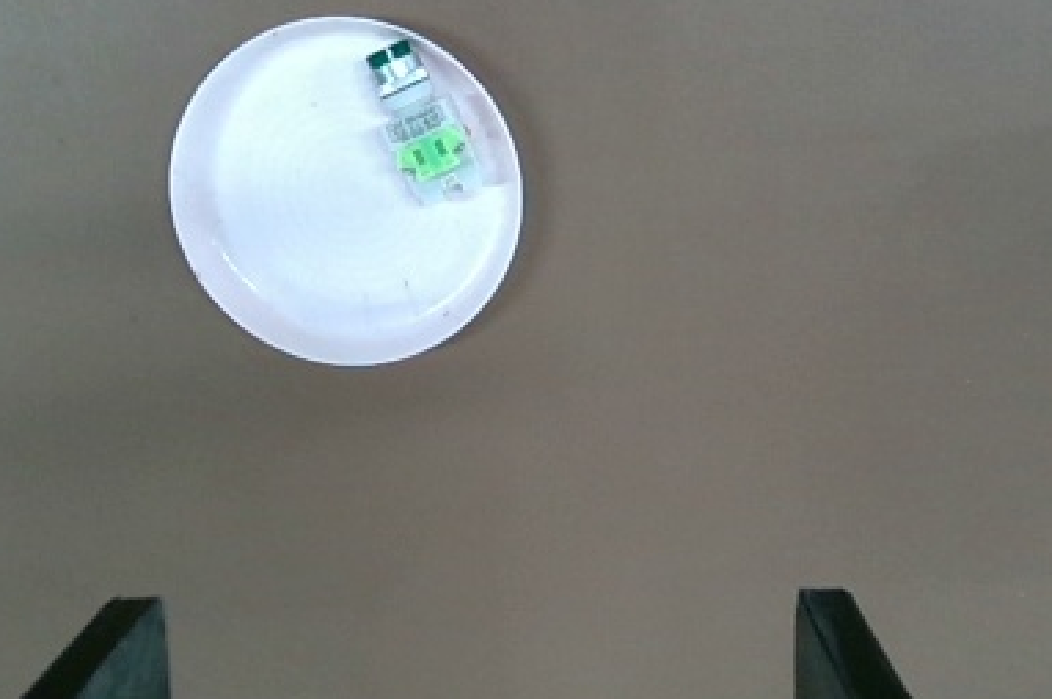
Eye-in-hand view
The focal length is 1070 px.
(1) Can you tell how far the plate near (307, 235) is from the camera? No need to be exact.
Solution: 0.58m
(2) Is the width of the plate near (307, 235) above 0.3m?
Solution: no
